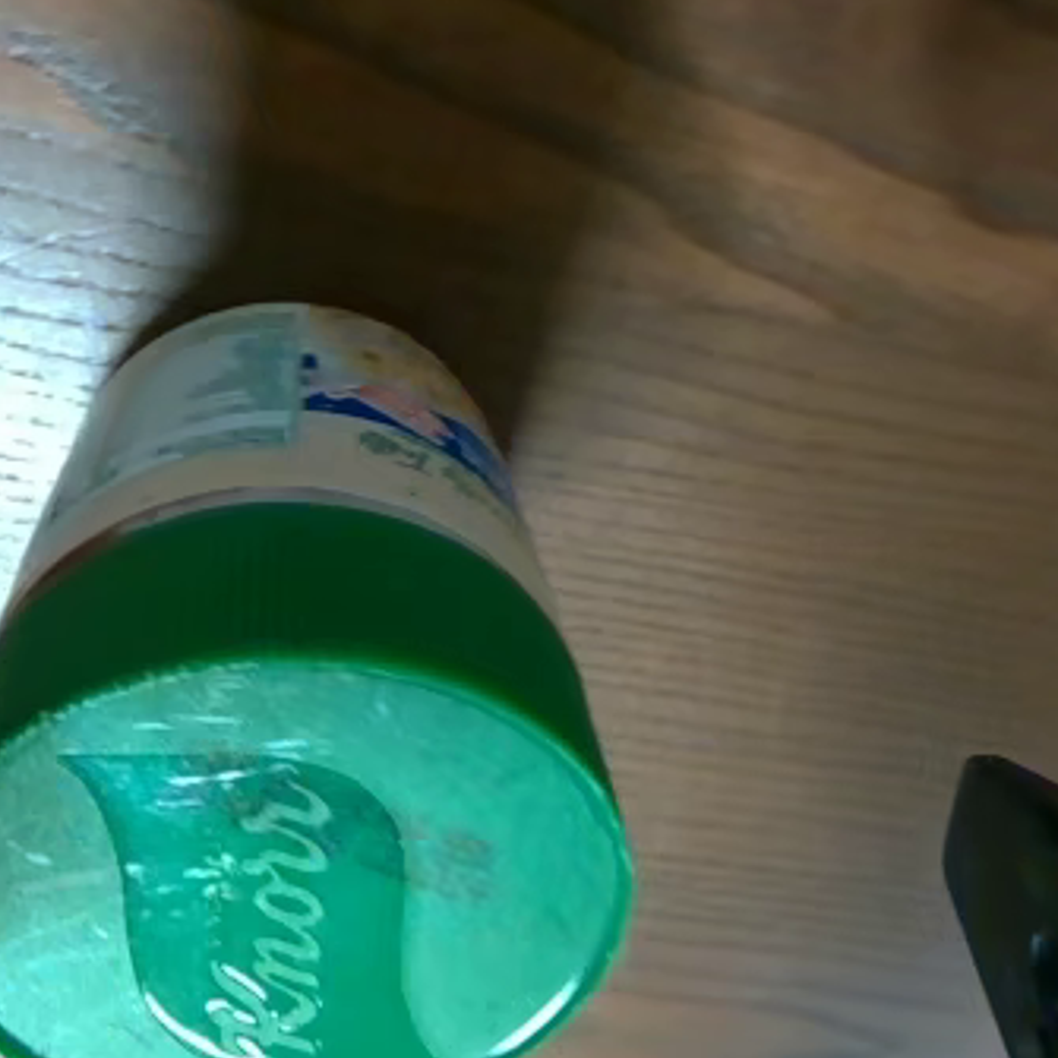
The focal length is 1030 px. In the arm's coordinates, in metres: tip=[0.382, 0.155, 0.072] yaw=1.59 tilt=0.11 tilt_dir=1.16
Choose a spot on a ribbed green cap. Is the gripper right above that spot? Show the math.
Ribbed green cap: pixel (279, 847)
Spot straight below the gripper: (399, 871)
Error right in the image ≈ -0.010 m
Error up in the image ≈ 0.008 m
Image right, in the arm's axes = (cos(yaw), sin(yaw)) = (cos(1.59), sin(1.59)) = (-0.019, 1.000)
Image up, in the arm's axes = (-sin(yaw), cos(yaw)) = (-1.000, -0.019)
Move = error right × image right + error up × image up = -0.010 × (-0.019, 1.000) + 0.008 × (-1.000, -0.019) = (-0.008, -0.010) m
Goal = tip + move = (0.382, 0.155) + (-0.008, -0.010) = (0.374, 0.145) m
Length of the move = √((-0.008)² + (-0.010)²) = 0.013 m
Lined up (within 0.02 m)? 0.013 < 0.02, so yes
